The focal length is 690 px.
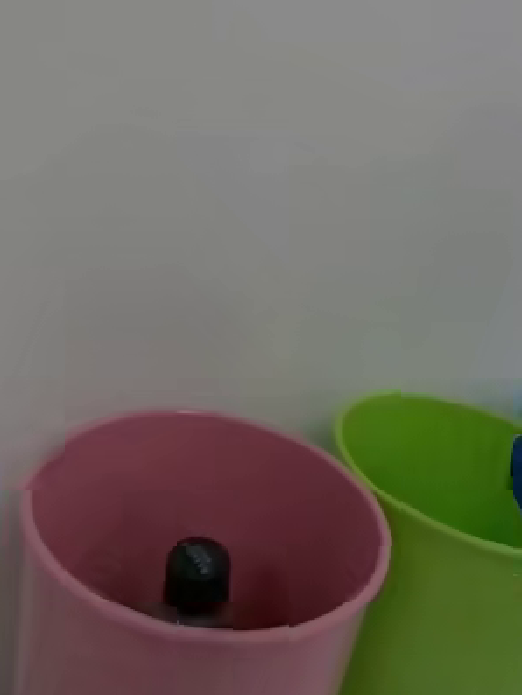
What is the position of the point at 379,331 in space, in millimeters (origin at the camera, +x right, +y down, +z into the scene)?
(80, -12, 468)

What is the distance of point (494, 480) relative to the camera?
1.523ft

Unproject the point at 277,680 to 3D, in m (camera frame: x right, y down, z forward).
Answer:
(0.006, 0.126, 0.277)

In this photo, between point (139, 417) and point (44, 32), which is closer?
point (44, 32)

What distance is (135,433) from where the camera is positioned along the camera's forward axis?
0.377 metres

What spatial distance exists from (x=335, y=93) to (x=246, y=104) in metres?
0.057

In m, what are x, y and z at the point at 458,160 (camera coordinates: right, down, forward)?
(0.129, -0.123, 0.441)

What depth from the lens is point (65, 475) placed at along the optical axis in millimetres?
340

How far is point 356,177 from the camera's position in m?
0.410

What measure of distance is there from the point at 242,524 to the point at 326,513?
0.193ft

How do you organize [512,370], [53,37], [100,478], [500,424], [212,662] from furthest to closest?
[512,370], [500,424], [100,478], [53,37], [212,662]

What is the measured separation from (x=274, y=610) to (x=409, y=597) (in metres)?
0.083

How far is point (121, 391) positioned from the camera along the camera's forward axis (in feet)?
1.297

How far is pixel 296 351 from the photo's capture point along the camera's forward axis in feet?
1.447

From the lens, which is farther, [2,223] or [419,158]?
[419,158]

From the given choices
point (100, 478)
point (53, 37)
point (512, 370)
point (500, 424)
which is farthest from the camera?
point (512, 370)

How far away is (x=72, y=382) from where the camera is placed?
1.246ft

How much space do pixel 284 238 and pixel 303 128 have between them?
65mm

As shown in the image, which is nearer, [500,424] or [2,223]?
[2,223]

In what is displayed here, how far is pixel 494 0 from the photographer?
0.406m

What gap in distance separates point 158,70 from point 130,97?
0.020 m

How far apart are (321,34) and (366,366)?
220 mm

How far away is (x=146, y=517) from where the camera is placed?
15.55 inches
